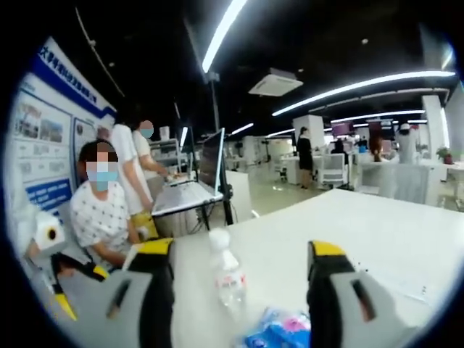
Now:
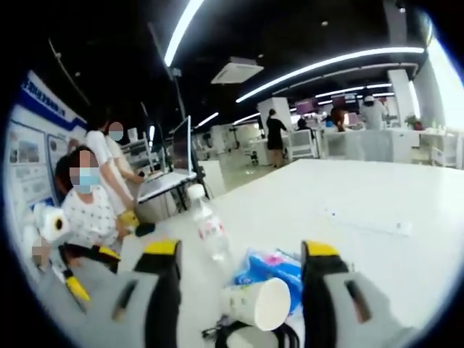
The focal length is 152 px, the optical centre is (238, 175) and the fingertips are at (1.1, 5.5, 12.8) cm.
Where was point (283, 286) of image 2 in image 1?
out of view
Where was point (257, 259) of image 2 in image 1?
[276, 325]
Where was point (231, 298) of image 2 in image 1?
out of view
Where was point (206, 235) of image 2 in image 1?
[223, 287]
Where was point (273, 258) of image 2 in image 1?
[294, 322]
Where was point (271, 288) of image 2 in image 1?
out of view
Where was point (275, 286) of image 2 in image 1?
out of view
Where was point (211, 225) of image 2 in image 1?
[231, 278]
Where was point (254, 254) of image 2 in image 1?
[273, 319]
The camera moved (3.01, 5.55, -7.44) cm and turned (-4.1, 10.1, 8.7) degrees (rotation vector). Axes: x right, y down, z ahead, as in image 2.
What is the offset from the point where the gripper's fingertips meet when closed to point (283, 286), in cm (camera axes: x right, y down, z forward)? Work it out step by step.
Match in image 1: out of view, so can't triangulate
Depth by eye: about 15.0 cm
Right of the camera: about 5.6 cm
Down from the camera: about 14.2 cm
Offset = (right, down, depth) - fingertips = (5.6, 14.2, 15.0) - (1.1, 5.5, 12.8) = (4.5, 8.7, 2.2) cm
Is that point where the fingertips would close? no
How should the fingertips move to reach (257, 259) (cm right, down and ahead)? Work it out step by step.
Match in image 1: (276, 325)
Lens distortion: too large to triangulate
Depth by eye: about 22.5 cm
Right of the camera: about 3.1 cm
Down from the camera: about 13.9 cm
Offset = (right, down, depth) - fingertips = (3.1, 13.9, 22.5) - (1.1, 5.5, 12.8) = (2.0, 8.4, 9.7) cm
Is that point where the fingertips would close? no
